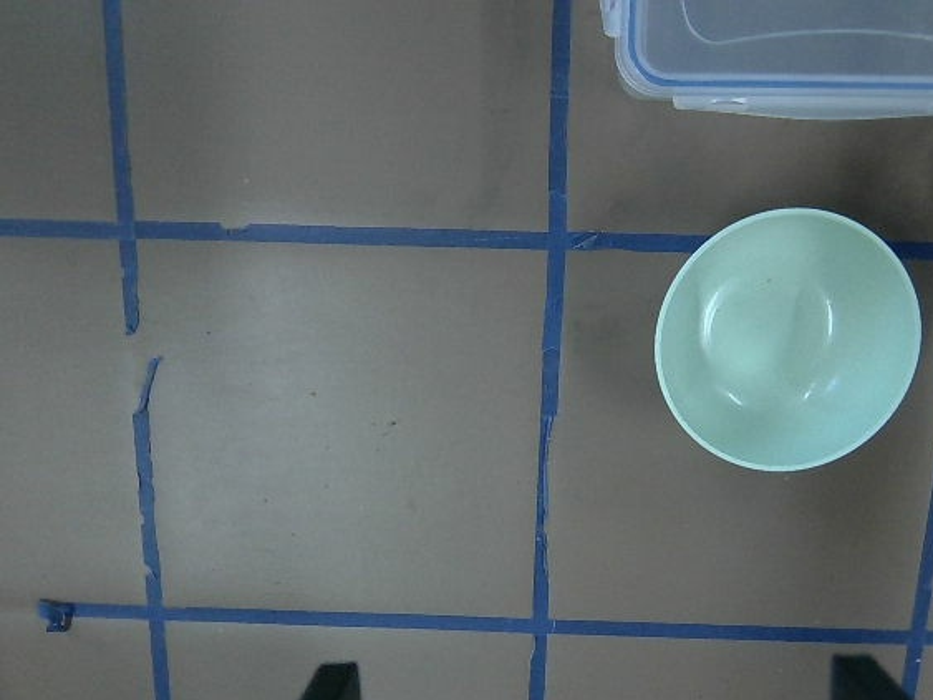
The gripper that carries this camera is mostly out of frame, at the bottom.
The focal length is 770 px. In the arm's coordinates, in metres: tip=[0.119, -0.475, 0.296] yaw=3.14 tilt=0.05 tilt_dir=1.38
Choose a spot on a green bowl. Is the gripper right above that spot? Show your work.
Green bowl: pixel (789, 324)
Spot straight below the gripper: (562, 421)
Error right in the image ≈ 0.130 m
Error up in the image ≈ 0.055 m
Image right, in the arm's axes = (cos(yaw), sin(yaw)) = (cos(3.14), sin(3.14)) = (-1.000, 0.002)
Image up, in the arm's axes = (-sin(yaw), cos(yaw)) = (-0.002, -1.000)
Move = error right * image right + error up * image up = 0.130 * (-1.000, 0.002) + 0.055 * (-0.002, -1.000) = (-0.130, -0.055) m
Goal = tip + move = (0.119, -0.475) + (-0.130, -0.055) = (-0.011, -0.530) m
Distance to move = sqrt((-0.130)^2 + (-0.055)^2) = 0.141 m
Lined up (within 0.02 m)? 0.141 >= 0.02, so no
